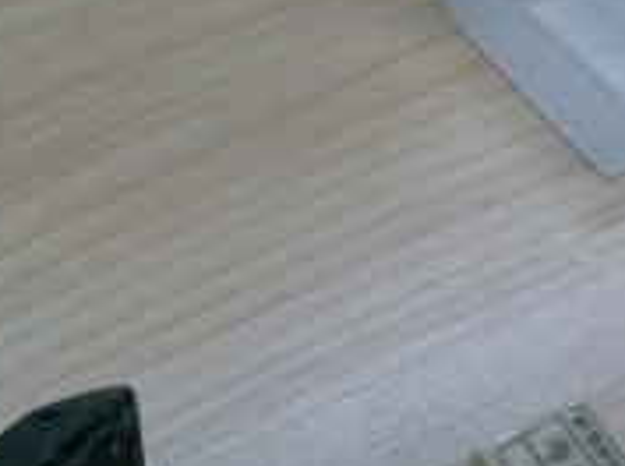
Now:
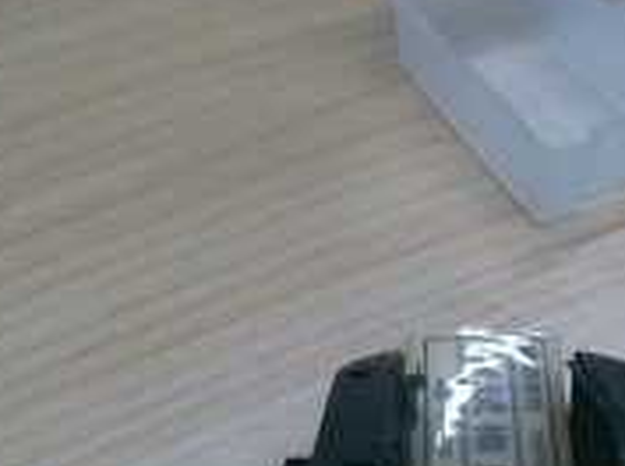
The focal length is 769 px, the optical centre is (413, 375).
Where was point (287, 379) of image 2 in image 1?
[382, 340]
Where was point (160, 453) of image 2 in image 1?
[267, 418]
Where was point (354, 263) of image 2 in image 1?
[432, 221]
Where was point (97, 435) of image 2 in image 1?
[201, 403]
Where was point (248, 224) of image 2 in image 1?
[320, 184]
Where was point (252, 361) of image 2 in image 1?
[344, 324]
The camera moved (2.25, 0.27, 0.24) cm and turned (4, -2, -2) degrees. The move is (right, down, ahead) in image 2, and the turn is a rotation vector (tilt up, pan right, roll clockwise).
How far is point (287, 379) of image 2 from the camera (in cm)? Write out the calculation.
Match in image 1: (382, 340)
Lens distortion: small
Corrected for the turn = (382, 340) rotated by (-4, 2, 2) degrees = (409, 393)
Disparity in x = 409 - 287 = 122 px
Pixels from centre = 409 - 413 = -4 px
Depth = (focal length * move right - pixels from centre * move ahead) / disparity = (769 * 2.25 - (-4) * 0.24) / 122 = (1730.25 - (-0.96)) / 122 = 1731.21 / 122 = 14.2 cm
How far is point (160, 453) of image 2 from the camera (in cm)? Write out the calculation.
Match in image 1: (267, 418)
Lens distortion: small
Corrected for the turn = (267, 418) rotated by (-4, 2, 2) degrees = (291, 467)
Disparity in x = 291 - 160 = 131 px
Pixels from centre = 291 - 413 = -122 px
Depth = (focal length * move right - pixels from centre * move ahead) / disparity = (769 * 2.25 - (-122) * 0.24) / 131 = (1730.25 - (-29.28)) / 131 = 1759.53 / 131 = 13.4 cm
